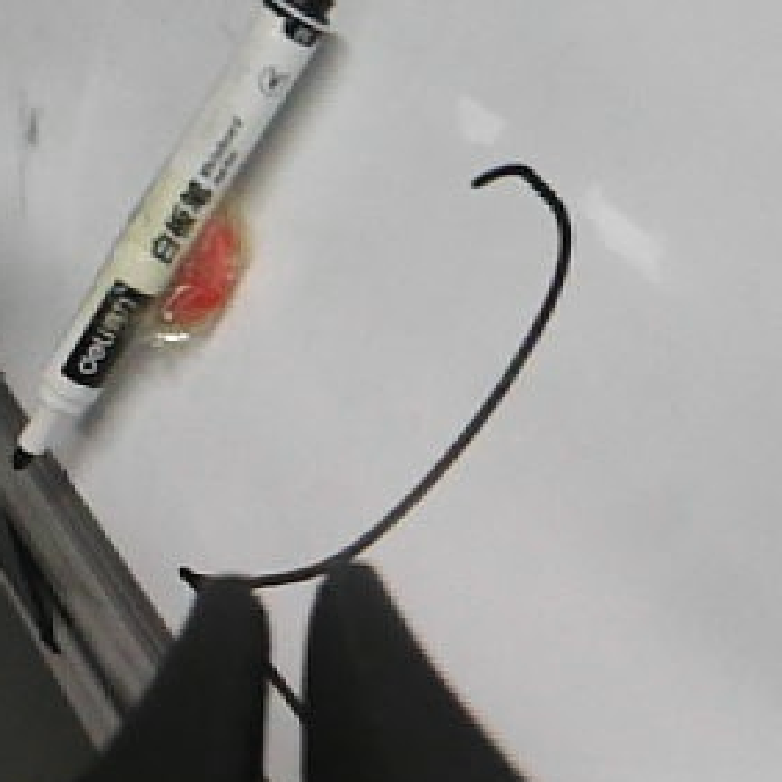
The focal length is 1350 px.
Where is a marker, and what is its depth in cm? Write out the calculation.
Pixel: (278, 45)
Edge pixels: (136, 208), (192, 243)
Size in pixels = √((192 - 136)² + (243 - 208)²) = 66 px
True size ≈ 1.5 cm
Distance from the camera = focal length × true size / size in pixels = 1350 × 1.5 / 66 = 30.7 cm
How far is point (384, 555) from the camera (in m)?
0.287
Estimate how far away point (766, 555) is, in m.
0.235
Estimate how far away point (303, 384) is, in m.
0.308
